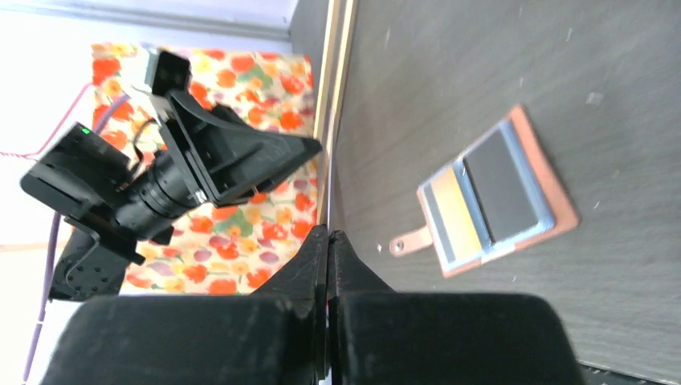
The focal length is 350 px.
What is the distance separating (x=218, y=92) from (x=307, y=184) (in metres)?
0.217

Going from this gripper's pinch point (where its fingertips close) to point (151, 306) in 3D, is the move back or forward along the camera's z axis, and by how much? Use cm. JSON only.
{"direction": "back", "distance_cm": 11.6}

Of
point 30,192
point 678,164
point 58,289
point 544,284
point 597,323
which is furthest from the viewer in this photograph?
point 58,289

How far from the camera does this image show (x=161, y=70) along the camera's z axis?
302 millimetres

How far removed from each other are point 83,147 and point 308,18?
0.590 meters

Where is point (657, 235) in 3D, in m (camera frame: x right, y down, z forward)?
(0.183, 0.022, 0.196)

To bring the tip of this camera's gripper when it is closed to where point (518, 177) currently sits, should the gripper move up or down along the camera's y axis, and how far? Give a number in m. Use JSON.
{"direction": "up", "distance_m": 0.033}

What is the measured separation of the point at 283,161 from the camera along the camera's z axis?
26.9 centimetres

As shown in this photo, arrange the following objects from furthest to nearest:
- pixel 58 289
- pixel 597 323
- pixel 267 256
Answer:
pixel 267 256 > pixel 58 289 > pixel 597 323

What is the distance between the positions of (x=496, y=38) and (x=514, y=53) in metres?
0.024

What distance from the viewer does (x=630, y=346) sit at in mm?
211

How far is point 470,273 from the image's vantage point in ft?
1.095

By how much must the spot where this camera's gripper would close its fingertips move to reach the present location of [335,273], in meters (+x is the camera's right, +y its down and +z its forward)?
(0.003, 0.003, -0.056)

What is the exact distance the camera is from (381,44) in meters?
0.463

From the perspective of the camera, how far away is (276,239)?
1.863 ft

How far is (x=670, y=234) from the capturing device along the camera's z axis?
0.191m

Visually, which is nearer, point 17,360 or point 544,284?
point 544,284

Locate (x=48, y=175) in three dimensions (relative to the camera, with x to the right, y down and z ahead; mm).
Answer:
(-233, -18, 278)

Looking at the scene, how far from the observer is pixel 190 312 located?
0.033 m

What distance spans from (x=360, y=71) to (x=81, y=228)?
0.404 metres

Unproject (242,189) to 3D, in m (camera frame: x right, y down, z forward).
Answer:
(-0.074, -0.006, 0.277)

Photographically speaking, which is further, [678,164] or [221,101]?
[221,101]

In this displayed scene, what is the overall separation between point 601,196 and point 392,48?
0.997 feet

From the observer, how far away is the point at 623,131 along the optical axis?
208mm

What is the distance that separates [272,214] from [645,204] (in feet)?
1.545

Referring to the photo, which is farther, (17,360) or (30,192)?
(17,360)

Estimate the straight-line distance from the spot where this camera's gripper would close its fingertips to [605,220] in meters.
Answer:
0.190
